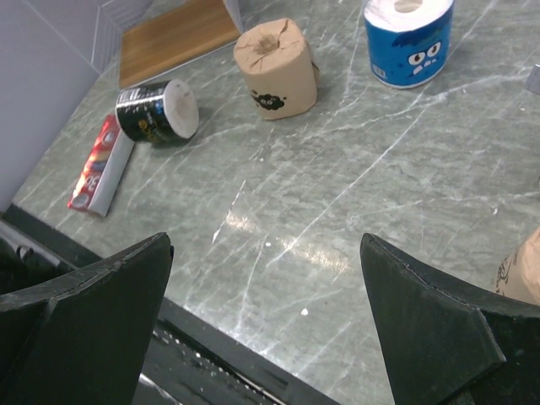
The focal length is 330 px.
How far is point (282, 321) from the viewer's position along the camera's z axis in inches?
16.77

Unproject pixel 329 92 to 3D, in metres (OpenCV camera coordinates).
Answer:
(0.088, -0.179, 0.546)

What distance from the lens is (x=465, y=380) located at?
0.221ft

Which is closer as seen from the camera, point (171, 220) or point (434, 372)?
point (434, 372)

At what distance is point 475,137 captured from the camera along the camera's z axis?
17.38 inches

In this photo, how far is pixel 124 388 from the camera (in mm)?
106

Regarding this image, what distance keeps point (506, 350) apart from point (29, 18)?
2.948 feet

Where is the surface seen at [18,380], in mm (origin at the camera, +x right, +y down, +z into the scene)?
(-52, 36, 66)

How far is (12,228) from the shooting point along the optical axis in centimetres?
66.8

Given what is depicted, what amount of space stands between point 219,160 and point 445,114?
354mm

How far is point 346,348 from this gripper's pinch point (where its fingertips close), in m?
0.300

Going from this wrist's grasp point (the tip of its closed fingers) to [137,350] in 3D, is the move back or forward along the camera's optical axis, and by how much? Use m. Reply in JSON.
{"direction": "back", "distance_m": 0.035}

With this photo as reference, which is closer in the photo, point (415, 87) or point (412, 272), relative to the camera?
point (412, 272)

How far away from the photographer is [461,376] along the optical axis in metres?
0.068

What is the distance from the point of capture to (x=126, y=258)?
109 mm

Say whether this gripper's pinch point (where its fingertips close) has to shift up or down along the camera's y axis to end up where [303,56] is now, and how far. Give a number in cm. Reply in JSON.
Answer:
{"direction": "up", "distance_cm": 22.0}

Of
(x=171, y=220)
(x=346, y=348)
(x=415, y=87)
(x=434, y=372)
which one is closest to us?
(x=434, y=372)

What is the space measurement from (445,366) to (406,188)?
39.8cm

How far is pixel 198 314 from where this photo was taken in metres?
0.466

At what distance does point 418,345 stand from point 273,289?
36.9cm

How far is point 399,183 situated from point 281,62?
23.1 cm

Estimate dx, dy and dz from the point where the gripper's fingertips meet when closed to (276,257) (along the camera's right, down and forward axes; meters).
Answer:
(0.005, 0.061, 0.314)

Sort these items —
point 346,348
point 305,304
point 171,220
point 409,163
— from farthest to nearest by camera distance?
point 171,220
point 409,163
point 305,304
point 346,348

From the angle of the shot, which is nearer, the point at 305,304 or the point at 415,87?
the point at 305,304

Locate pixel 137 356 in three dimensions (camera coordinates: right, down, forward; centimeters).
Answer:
(-4.9, 5.5, 11.6)

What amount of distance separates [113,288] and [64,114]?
842 millimetres

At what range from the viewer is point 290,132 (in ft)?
1.769
